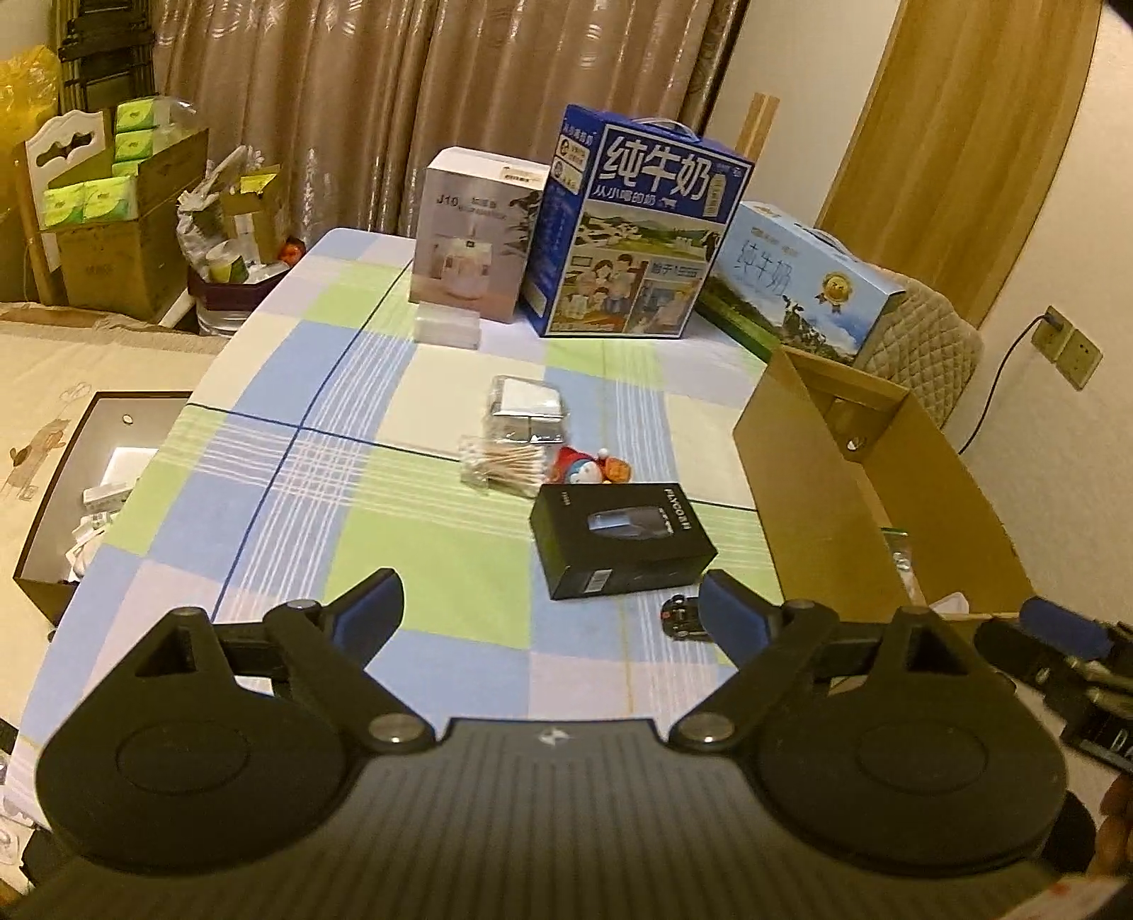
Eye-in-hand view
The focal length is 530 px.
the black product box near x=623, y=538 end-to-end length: 131 mm
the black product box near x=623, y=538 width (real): 84 mm
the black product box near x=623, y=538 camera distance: 377 mm
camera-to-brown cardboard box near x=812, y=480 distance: 411 mm
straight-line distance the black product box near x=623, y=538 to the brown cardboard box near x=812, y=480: 177 mm
